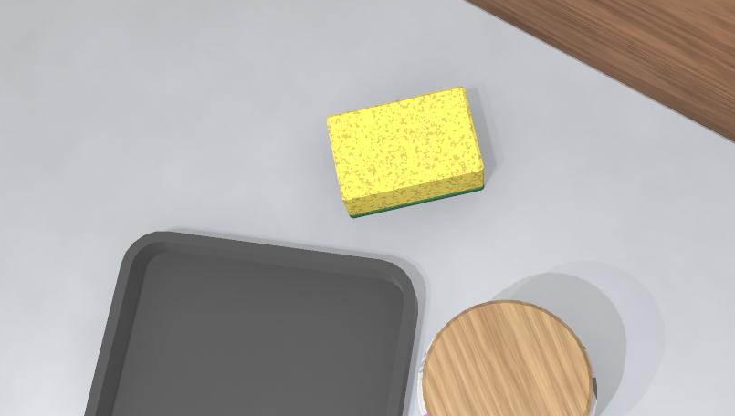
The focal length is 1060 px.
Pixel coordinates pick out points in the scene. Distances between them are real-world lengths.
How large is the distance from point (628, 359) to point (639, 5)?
11.09 inches

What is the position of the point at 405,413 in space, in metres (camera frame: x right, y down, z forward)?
(0.023, 0.121, 0.623)

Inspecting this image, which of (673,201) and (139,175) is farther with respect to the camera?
(139,175)

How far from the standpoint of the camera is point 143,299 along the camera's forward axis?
66.0 cm

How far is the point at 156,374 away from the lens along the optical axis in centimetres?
64.4

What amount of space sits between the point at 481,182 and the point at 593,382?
7.31 inches

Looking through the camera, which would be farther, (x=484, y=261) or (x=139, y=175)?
(x=139, y=175)

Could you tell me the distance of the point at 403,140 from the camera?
0.634m

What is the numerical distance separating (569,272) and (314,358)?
0.531 ft

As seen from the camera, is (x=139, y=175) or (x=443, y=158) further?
(x=139, y=175)

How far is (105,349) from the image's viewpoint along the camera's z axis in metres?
0.630

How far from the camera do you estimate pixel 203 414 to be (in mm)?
633

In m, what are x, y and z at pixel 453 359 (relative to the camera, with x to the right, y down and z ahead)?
(0.040, 0.072, 0.499)

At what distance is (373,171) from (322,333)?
0.103 metres

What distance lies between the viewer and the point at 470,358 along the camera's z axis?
0.498 metres

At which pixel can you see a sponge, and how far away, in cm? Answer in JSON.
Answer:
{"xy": [405, 152], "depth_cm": 63.2}

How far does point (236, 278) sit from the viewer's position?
65.7 centimetres

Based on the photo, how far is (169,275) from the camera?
663 mm
